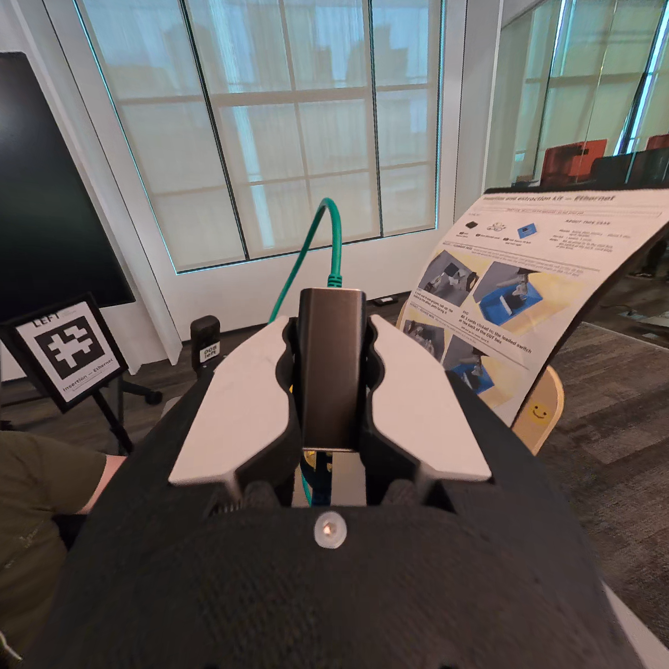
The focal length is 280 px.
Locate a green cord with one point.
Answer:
[335, 239]

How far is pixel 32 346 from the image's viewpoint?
791 millimetres

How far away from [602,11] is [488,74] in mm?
1881

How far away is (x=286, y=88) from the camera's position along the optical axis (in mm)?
2513

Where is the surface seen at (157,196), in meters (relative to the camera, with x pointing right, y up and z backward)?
(-1.605, 1.251, -2.547)

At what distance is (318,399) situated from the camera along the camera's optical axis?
4.09 inches

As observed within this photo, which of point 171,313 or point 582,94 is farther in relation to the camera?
point 582,94

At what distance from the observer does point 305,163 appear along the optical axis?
278.8cm

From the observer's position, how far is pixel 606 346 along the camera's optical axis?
2093 millimetres

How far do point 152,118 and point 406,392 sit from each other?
3.275 m

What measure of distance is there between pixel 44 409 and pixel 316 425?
322.1 centimetres

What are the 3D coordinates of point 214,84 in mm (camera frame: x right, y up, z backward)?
(-1011, 2108, -2363)

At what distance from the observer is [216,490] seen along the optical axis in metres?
0.061

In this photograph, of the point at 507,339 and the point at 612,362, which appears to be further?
the point at 612,362

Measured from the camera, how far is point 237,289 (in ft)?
9.761

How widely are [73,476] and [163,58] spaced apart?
310.9cm

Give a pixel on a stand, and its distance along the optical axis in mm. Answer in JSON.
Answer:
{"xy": [68, 353], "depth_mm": 879}

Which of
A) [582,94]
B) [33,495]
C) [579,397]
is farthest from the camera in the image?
[582,94]

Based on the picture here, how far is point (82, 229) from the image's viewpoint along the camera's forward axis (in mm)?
1270

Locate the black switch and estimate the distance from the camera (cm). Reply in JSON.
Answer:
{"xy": [330, 365], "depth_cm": 10.5}
